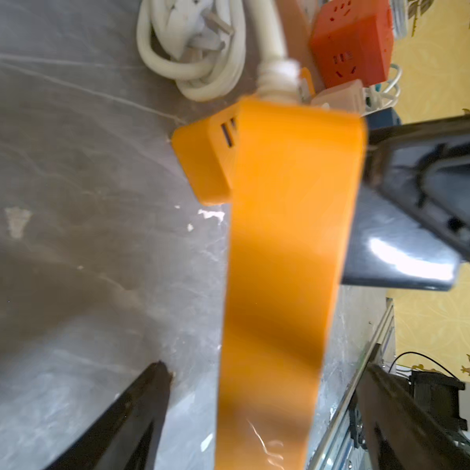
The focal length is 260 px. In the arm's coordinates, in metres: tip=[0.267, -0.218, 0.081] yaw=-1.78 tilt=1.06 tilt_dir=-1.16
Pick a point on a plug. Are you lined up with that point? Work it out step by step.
Plug: at (193, 30)
Going straight down, the gripper lands at: (142, 339)
Offset right in the picture ≈ -0.004 m
Offset up in the picture ≈ 0.137 m
Picture right, in the arm's axes = (cos(yaw), sin(yaw)) = (cos(-1.78), sin(-1.78)) = (-0.208, -0.978)
Picture up, in the arm's axes = (-sin(yaw), cos(yaw)) = (0.978, -0.208)
Move = offset right * picture right + offset up * picture up = -0.004 * (-0.208, -0.978) + 0.137 * (0.978, -0.208) = (0.135, -0.025) m
Goal = tip + move = (0.267, -0.218) + (0.135, -0.025) = (0.402, -0.243) m
Distance to move = sqrt(0.135^2 + (-0.025)^2) = 0.137 m
Lined up (within 0.02 m)? 0.137 >= 0.02, so no
